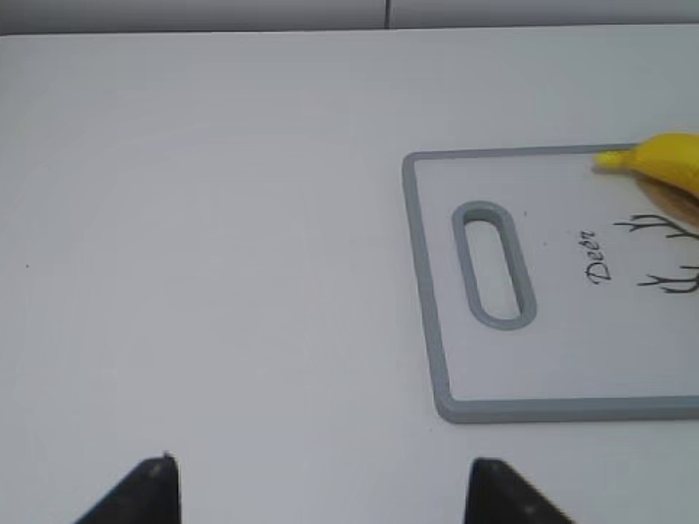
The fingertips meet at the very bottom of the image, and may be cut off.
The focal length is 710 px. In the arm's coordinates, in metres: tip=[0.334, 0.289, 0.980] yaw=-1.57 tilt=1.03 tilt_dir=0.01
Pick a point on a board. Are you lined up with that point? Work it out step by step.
Board: pixel (564, 353)
Going straight down, the gripper lands: below the image
Gap right in the image: about 0.139 m
Gap up in the image: about 0.193 m
Image right, in the arm's axes = (cos(yaw), sin(yaw)) = (cos(-1.57), sin(-1.57)) = (0.001, -1.000)
Image up, in the arm's axes = (-sin(yaw), cos(yaw)) = (1.000, 0.001)
Move = gap right * image right + gap up * image up = 0.139 * (0.001, -1.000) + 0.193 * (1.000, 0.001) = (0.193, -0.139) m
Goal = tip + move = (0.334, 0.289) + (0.193, -0.139) = (0.527, 0.150) m
Length of the move = sqrt(0.193^2 + (-0.139)^2) = 0.238 m
Lined up (within 0.02 m)? 0.238 >= 0.02, so no
